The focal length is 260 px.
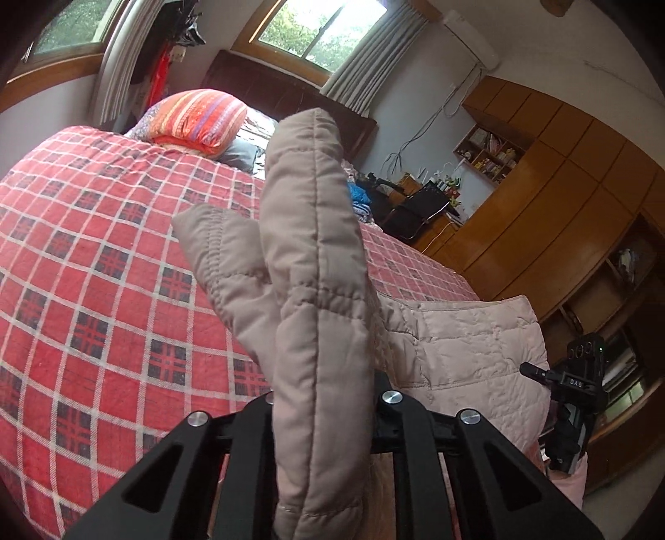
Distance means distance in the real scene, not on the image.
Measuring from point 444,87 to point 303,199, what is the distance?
3170 millimetres

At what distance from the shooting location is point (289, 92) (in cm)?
188.9

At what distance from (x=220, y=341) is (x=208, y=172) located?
0.382 meters

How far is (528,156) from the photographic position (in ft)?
4.771

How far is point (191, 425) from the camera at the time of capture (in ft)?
0.214

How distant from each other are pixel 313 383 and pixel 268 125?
7.459 ft

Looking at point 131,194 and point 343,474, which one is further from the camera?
point 131,194

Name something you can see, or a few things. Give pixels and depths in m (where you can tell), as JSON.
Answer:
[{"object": "quilted jacket", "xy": [315, 290], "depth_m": 0.083}, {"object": "headboard", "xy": [266, 89], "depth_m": 1.818}, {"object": "plaid bedspread", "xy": [104, 258]}, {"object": "striped pillow", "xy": [199, 121], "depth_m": 0.889}, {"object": "black chair", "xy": [420, 207], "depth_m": 2.359}]

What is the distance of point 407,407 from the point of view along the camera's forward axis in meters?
0.078

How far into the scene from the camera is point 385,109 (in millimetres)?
2234

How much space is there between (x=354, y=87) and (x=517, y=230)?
1943 millimetres

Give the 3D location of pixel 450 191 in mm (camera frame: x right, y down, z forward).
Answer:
(1495, -1144, 2827)

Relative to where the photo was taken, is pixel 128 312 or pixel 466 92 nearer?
pixel 128 312

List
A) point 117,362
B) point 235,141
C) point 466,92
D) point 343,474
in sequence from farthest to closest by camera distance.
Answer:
point 466,92
point 235,141
point 117,362
point 343,474

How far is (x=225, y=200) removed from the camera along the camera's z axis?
42.5 cm

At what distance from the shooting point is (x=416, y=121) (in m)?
2.370

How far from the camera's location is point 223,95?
1053 millimetres

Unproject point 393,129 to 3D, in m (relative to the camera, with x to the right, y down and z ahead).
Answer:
(0.689, -1.701, 2.422)
